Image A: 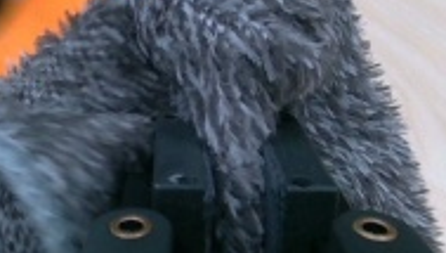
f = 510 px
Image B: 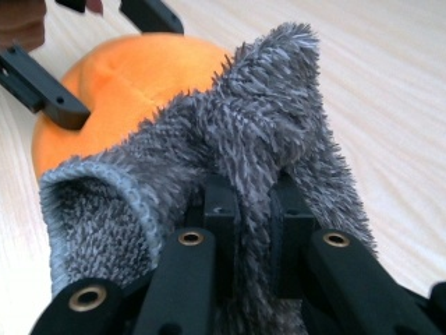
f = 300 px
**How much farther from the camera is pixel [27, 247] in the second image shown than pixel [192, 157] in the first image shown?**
9.0 centimeters

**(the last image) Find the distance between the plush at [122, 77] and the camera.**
13.8 centimeters

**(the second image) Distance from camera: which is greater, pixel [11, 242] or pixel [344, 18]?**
pixel [344, 18]

